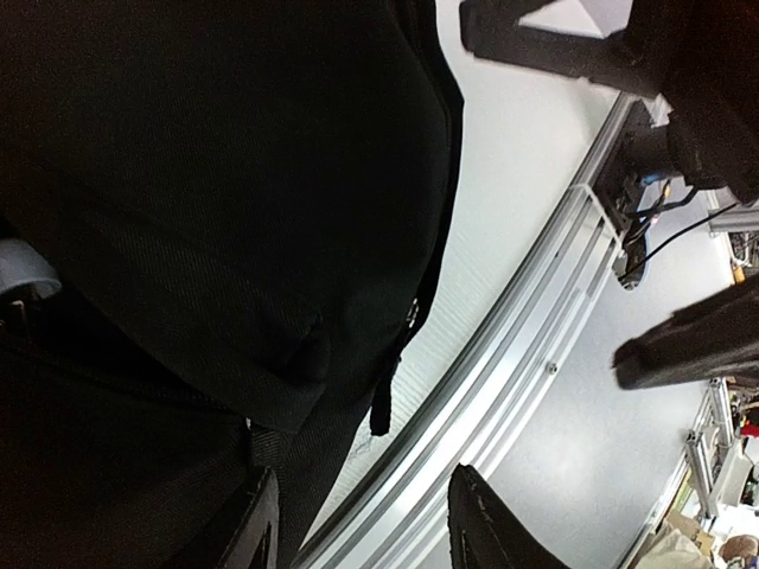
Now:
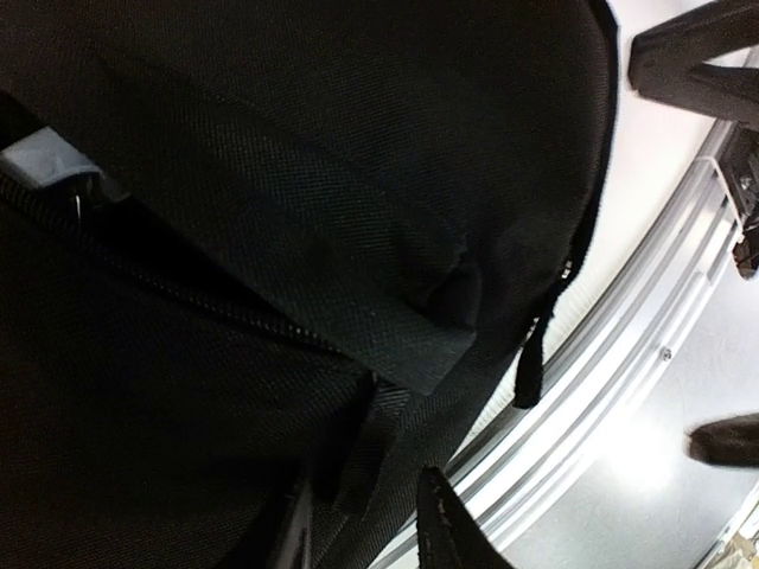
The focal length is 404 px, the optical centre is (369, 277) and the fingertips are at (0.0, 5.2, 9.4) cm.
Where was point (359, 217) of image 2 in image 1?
[232, 302]
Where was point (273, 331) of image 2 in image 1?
[169, 398]
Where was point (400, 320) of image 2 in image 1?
[261, 379]
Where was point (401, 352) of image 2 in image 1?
[266, 403]
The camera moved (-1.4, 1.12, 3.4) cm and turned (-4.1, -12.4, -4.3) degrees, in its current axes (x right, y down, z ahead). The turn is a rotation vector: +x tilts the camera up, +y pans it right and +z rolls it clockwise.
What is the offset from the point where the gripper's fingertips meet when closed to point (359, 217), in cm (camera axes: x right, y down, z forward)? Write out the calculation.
In image 1: (232, 302)
Lens distortion: small
Corrected for the turn = (232, 302) rotated by (4.1, 12.4, 4.3) degrees = (324, 266)
Disparity in y = 266 − 217 = 49 px
Pixels from centre = 266 − 277 = -11 px
Depth = (focal length × move down − pixels from centre × move ahead) / disparity = (404 × 1.12 − (-11) × 3.4) / 49 = (452.48 − (-37.4)) / 49 = 489.88 / 49 = 10.0 cm
Right of the camera = (x − centre x) × depth / focal length = (359 − 369) × 10.0 / 404 = -0.2 cm
Down from the camera = (y − centre y) × depth / focal length = (217 − 277) × 10.0 / 404 = -1.5 cm
Offset = (right, down, depth) − fingertips = (-0.2, -1.5, 10.0) − (0.0, 5.2, 9.4) = (-0.2, -6.7, 0.6) cm
Between the fingers? no
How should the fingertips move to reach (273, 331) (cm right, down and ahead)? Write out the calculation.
In image 1: (169, 398)
Lens distortion: too large to triangulate
Depth by eye ≈ 7.6 cm
Right of the camera = (x − centre x) × depth / focal length = (273 − 369) × 7.6 / 404 = -1.8 cm
Down from the camera = (y − centre y) × depth / focal length = (331 − 277) × 7.6 / 404 = 1.0 cm
Offset = (right, down, depth) − fingertips = (-1.8, 1.0, 7.6) − (0.0, 5.2, 9.4) = (-1.8, -4.2, -1.8) cm
Between the fingers? no
